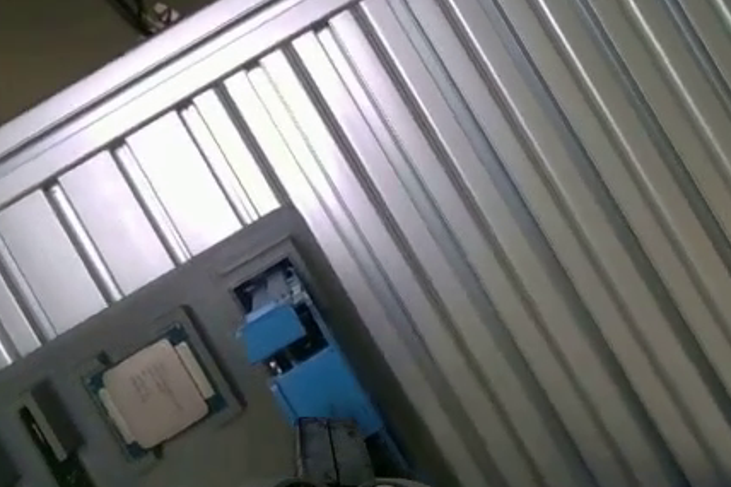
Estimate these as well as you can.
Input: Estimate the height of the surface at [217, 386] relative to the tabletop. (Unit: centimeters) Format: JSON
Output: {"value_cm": 1.9}
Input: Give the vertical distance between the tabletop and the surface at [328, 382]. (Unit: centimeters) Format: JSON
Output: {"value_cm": 16.0}
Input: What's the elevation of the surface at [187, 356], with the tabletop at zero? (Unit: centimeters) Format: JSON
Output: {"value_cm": 2.1}
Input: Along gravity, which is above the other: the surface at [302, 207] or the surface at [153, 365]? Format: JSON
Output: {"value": "surface at [153, 365]"}
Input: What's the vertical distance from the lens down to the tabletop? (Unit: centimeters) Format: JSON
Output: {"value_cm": 33.7}
